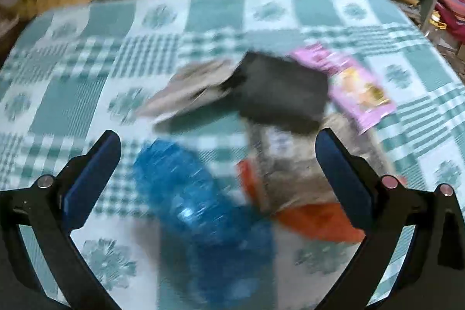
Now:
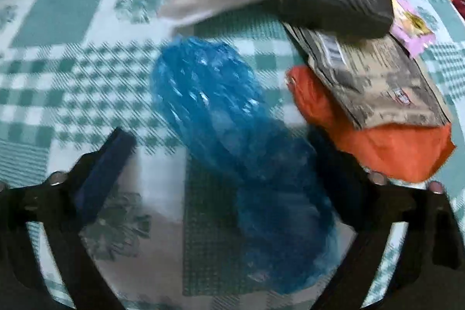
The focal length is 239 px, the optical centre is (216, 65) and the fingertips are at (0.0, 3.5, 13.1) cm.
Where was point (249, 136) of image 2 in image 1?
[198, 216]
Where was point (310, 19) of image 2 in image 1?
[260, 115]
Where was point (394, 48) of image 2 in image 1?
[345, 128]
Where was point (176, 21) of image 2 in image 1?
[153, 120]
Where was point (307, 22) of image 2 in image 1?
[259, 117]
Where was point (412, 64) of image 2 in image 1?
[361, 140]
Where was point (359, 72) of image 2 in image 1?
[302, 157]
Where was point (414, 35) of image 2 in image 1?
[370, 108]
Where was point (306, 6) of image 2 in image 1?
[253, 105]
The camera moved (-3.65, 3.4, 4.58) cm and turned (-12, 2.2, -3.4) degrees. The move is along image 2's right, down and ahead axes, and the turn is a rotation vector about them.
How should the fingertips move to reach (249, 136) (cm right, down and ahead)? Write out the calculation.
In image 1: (198, 216)
Lens distortion: too large to triangulate
Depth ≈ 9.5 cm
Right of the camera = (x - centre x) · depth / focal length = (249 - 216) · 9.5 / 239 = 1.3 cm
Down from the camera = (y - centre y) · depth / focal length = (136 - 65) · 9.5 / 239 = 2.8 cm
From the fingertips = (right, down, depth) - fingertips = (1.3, 2.8, 9.5) - (0.0, 3.5, 13.1) = (1.3, -0.7, -3.6) cm
If I closed now, would that point be between the fingertips? maybe
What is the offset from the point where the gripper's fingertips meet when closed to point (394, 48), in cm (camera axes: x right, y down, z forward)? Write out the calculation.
In image 1: (345, 128)
Lens distortion: too large to triangulate
Depth ≈ 15.3 cm
Right of the camera ≈ 14.4 cm
Down from the camera ≈ -1.4 cm
From the fingertips = (right, down, depth) - fingertips = (14.4, -1.4, 15.3) - (0.0, 3.5, 13.1) = (14.4, -4.9, 2.2) cm
If I closed now, would that point be between the fingertips? no
